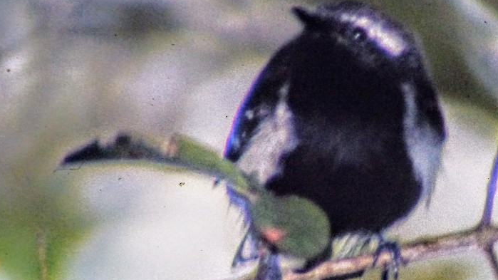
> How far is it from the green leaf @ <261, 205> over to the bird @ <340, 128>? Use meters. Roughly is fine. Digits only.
0.03
